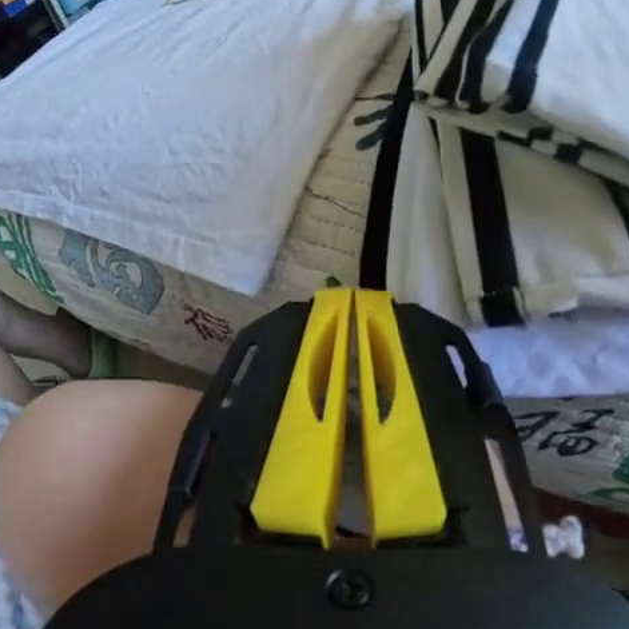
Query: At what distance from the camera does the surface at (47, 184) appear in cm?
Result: approximately 34.0 cm
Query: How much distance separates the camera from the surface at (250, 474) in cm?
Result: approximately 6.8 cm
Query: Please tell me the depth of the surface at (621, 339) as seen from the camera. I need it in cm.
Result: approximately 12.7 cm
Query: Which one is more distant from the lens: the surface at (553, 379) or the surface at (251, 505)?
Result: the surface at (553, 379)
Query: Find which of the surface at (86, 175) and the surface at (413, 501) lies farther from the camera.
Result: the surface at (86, 175)
